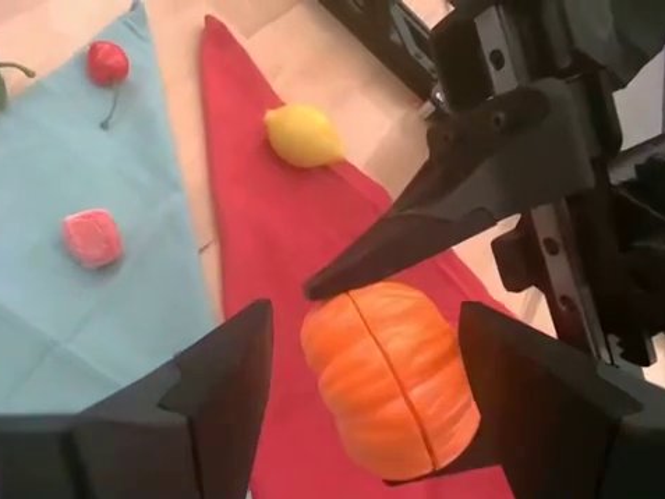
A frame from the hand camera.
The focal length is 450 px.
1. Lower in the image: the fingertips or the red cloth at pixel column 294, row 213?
The fingertips.
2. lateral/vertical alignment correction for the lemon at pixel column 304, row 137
Left by 1.7 cm, up by 1.7 cm.
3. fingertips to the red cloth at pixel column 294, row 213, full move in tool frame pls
Left by 2.4 cm, down by 3.4 cm, forward by 21.1 cm.
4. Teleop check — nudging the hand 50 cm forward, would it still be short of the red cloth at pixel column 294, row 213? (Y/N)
N.
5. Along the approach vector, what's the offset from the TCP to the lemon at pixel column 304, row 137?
22.4 cm.
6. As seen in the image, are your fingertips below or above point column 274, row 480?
Above.
